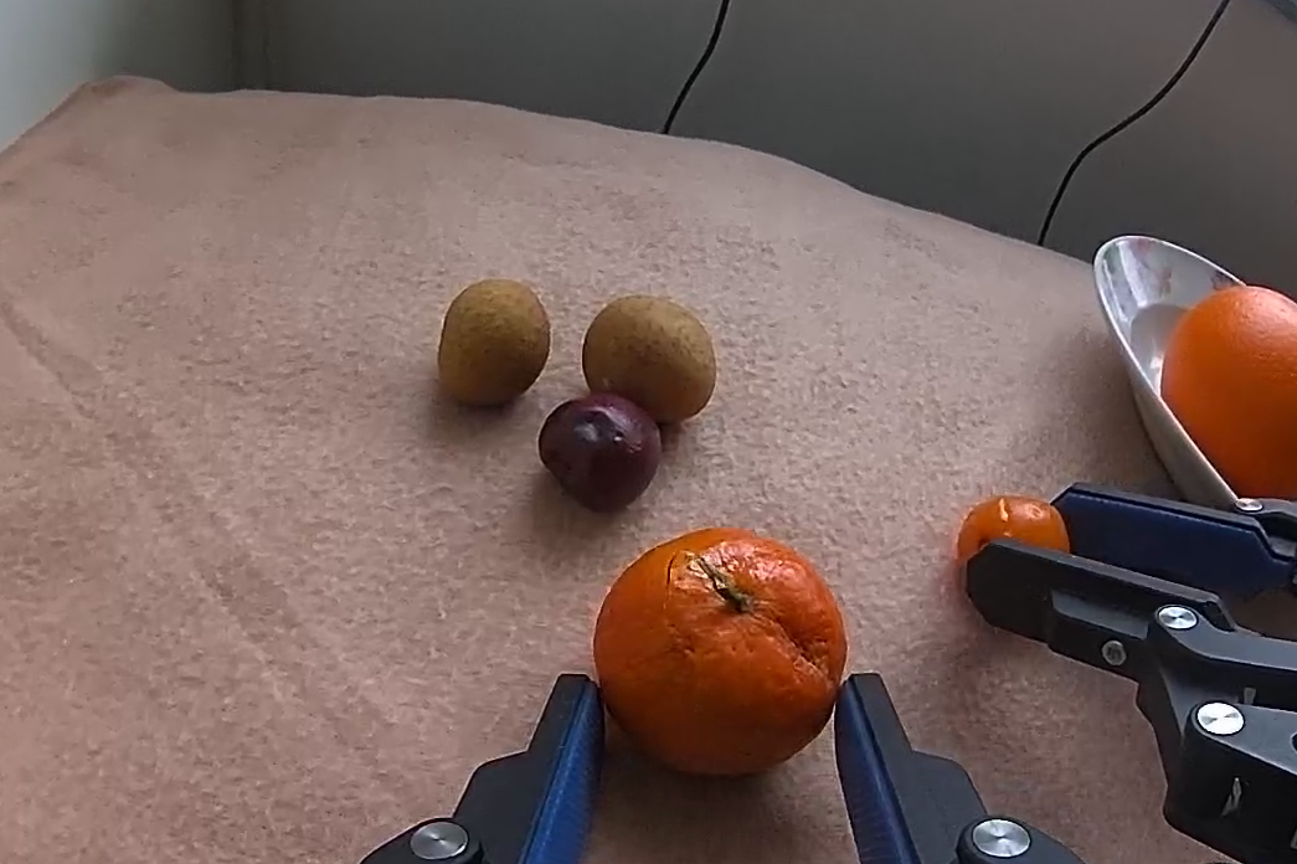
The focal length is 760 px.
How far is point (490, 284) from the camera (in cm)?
15.2
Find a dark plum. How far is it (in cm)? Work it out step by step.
Position in the image: (600, 451)
Edge pixels: (558, 405), (644, 491)
Span in pixels = √((644 - 558)² + (491 - 405)²) = 122 px
Real span ≈ 2.4 cm
Distance from the camera = focal length · real span / span in pixels = 760 · 2.4 / 122 = 15.0 cm
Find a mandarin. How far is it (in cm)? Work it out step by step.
Position in the image: (724, 656)
Edge pixels: (593, 644), (846, 660)
Span in pixels = √((846 - 593)² + (660 - 644)²) = 254 px
Real span ≈ 3.9 cm
Distance from the camera = focal length · real span / span in pixels = 760 · 3.9 / 254 = 11.7 cm
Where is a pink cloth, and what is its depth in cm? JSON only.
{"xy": [116, 544], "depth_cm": 11.2}
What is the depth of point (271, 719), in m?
0.105
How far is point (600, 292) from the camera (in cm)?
19.0
